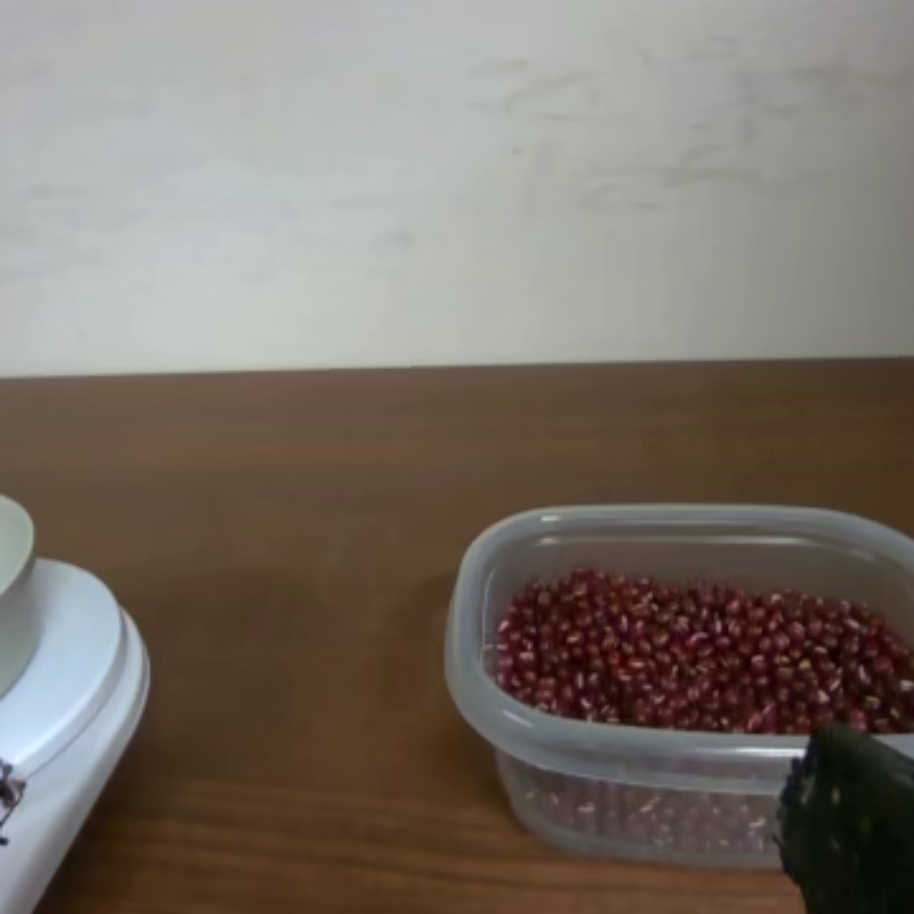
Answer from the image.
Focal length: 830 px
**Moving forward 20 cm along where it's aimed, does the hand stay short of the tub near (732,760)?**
no

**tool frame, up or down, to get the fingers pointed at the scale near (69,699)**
down

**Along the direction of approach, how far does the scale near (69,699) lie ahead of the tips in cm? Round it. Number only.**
16

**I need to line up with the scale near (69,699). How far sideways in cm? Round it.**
left: 12

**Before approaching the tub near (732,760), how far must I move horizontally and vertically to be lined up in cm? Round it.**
right: 8, down: 9

